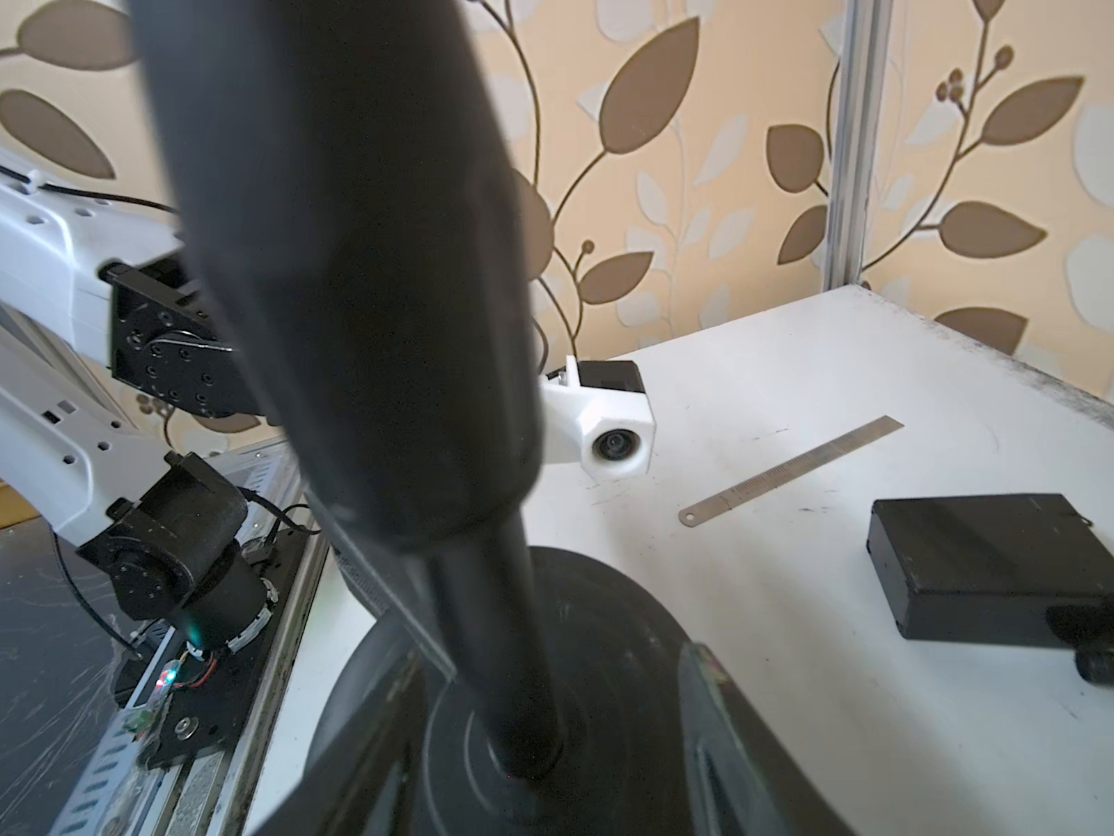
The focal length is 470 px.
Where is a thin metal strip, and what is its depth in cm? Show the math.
Pixel: (824, 454)
Edge pixels: (681, 521), (896, 421)
Apparent size = √((896 - 681)² + (521 - 421)²) = 237 px
Actual size ≈ 21.6 cm
Distance = focal length × actual size / apparent size = 470 × 21.6 / 237 = 42.8 cm
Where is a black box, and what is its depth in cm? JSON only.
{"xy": [995, 570], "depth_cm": 26.1}
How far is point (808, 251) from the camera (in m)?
0.658
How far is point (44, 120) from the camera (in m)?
0.480
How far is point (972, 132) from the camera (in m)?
0.456
